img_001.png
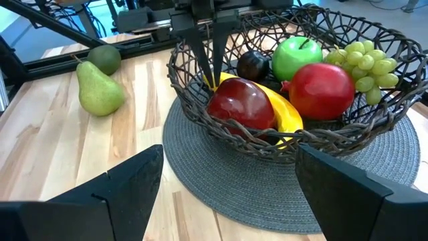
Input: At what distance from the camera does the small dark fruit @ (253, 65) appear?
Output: The small dark fruit @ (253, 65) sits about 0.361 m away.
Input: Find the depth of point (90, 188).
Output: Looks like 0.064 m.
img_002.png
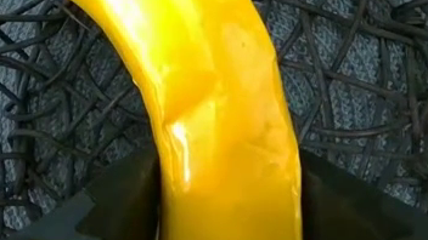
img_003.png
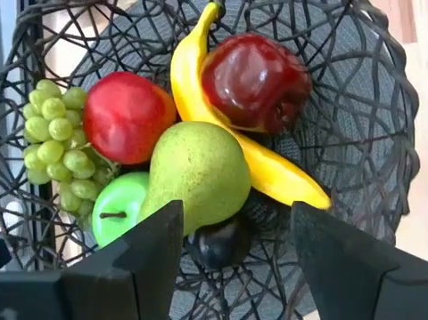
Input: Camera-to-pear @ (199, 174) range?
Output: Its depth is about 0.184 m.
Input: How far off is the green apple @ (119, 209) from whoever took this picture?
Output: That's 0.223 m.
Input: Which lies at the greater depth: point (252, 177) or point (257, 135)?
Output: That would be point (257, 135).
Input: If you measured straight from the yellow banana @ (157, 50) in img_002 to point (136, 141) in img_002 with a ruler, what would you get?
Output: The distance is about 0.105 m.
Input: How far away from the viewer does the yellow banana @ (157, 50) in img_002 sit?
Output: About 0.082 m.
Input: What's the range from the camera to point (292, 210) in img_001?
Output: I'd say 0.241 m.
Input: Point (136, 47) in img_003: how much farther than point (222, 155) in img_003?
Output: 0.101 m more distance.
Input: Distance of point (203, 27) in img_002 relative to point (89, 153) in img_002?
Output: It comes to 0.118 m.
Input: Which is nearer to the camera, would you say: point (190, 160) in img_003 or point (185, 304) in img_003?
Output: Going with point (190, 160) in img_003.
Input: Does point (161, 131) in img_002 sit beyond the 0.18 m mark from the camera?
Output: no
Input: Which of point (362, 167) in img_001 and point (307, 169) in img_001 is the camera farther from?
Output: Point (362, 167) in img_001 is the farther one.
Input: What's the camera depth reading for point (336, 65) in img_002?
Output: 0.178 m or so.
